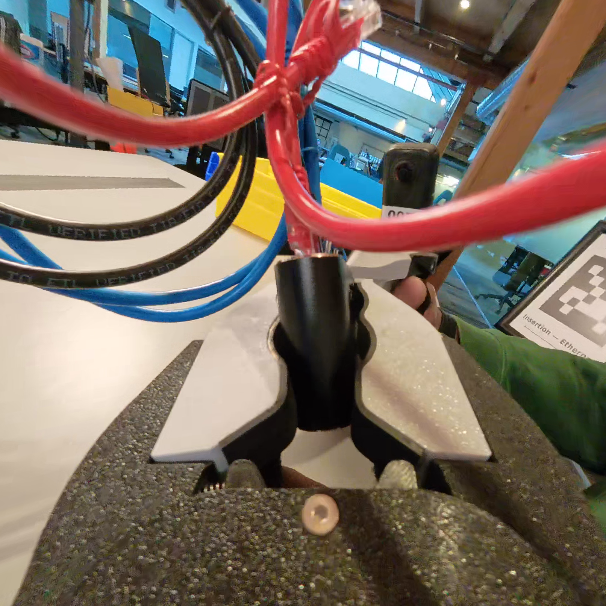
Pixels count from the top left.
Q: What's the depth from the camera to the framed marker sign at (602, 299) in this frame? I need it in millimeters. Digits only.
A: 552
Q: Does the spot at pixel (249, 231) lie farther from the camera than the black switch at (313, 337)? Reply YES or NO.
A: YES.
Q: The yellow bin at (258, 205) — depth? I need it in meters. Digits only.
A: 0.515
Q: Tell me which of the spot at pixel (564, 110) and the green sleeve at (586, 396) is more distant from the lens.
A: spot at pixel (564, 110)
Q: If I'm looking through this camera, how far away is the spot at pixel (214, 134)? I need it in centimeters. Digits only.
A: 7.8
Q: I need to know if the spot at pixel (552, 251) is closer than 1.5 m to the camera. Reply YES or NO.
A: NO.
